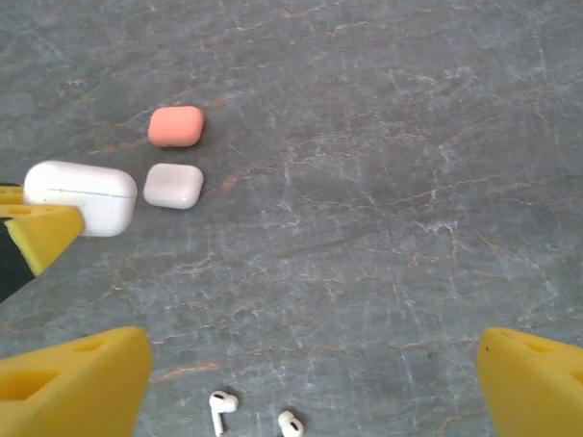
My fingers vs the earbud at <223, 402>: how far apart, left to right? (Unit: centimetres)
7 centimetres left or so.
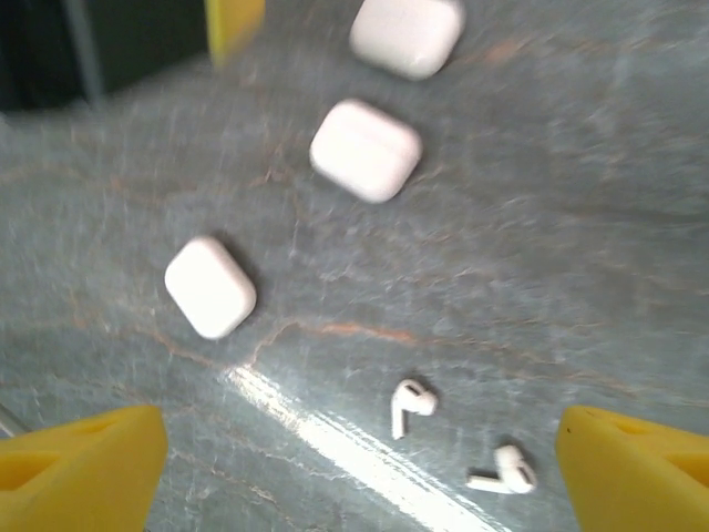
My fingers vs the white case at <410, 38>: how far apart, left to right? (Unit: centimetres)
3 centimetres right or so.
